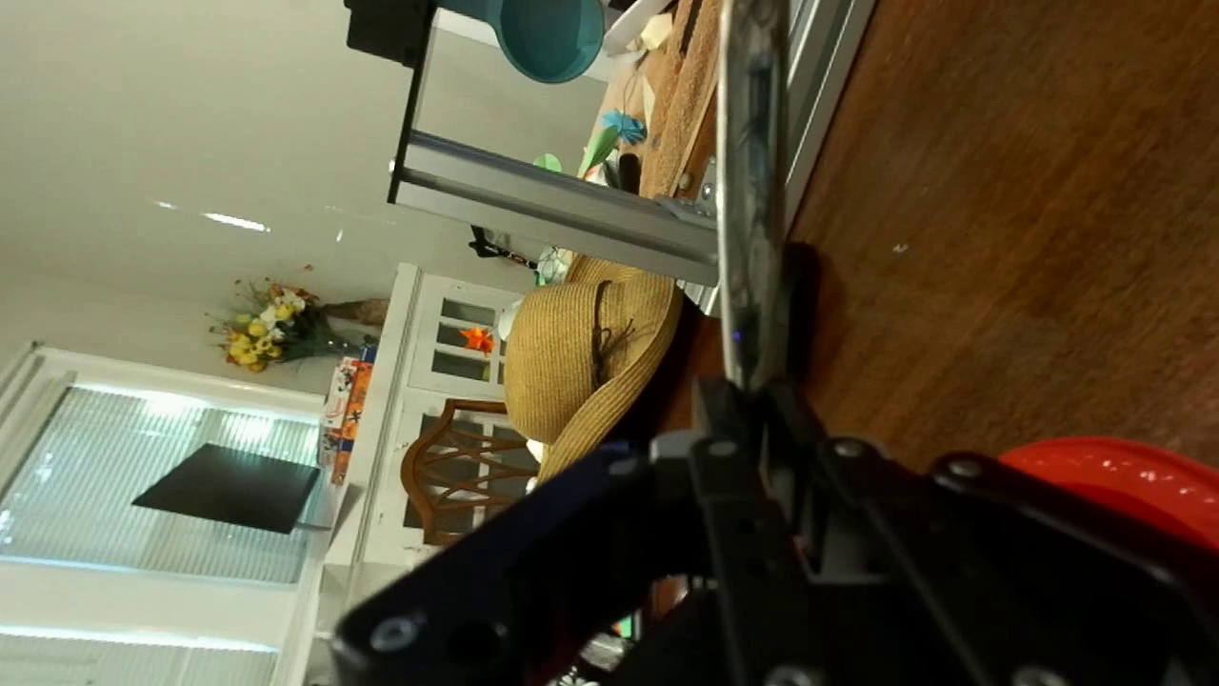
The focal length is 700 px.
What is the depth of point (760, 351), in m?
0.153
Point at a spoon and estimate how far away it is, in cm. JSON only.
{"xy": [752, 219], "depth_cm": 14.3}
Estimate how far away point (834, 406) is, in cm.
40.1
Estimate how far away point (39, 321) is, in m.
2.194
